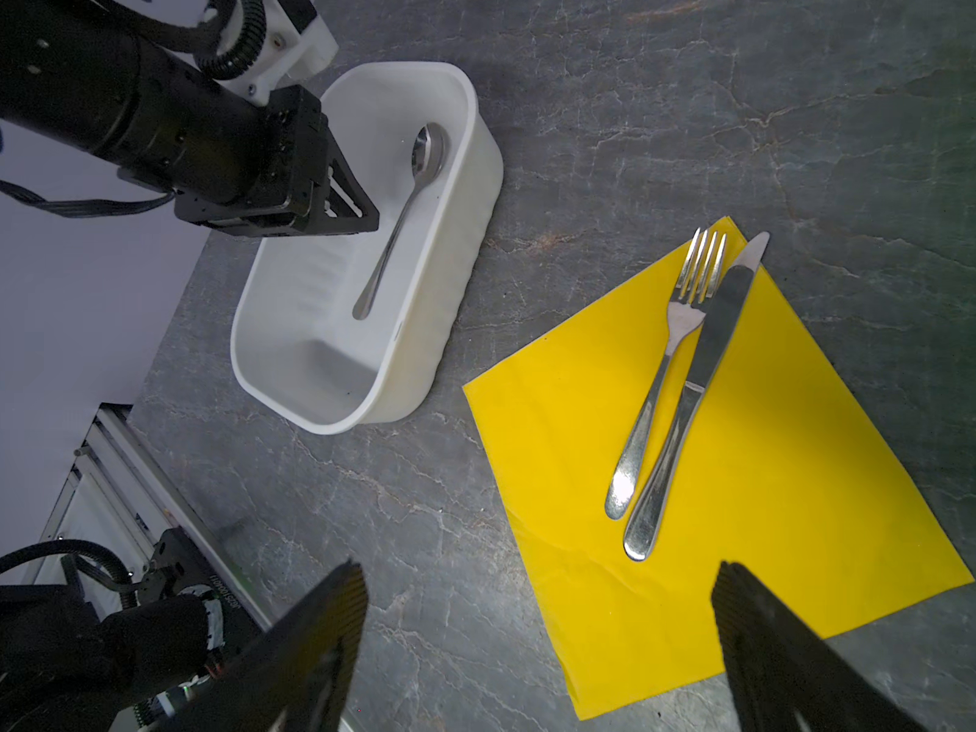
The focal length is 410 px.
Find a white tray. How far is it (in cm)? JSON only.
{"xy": [338, 372], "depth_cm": 34.9}
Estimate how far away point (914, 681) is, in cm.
18.1
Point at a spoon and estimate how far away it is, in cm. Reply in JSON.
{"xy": [432, 143], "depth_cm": 33.5}
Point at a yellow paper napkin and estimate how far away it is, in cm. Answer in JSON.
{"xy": [794, 494], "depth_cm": 20.9}
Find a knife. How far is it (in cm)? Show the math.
Pixel: (733, 291)
Endpoints: (631, 559), (750, 241)
Span in pixels = √((750 - 631)² + (559 - 241)²) = 340 px
Real span ≈ 18.3 cm
Distance = focal length × real span / span in pixels = 410 × 18.3 / 340 = 22.1 cm
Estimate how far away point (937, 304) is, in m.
0.202
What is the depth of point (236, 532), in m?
0.368
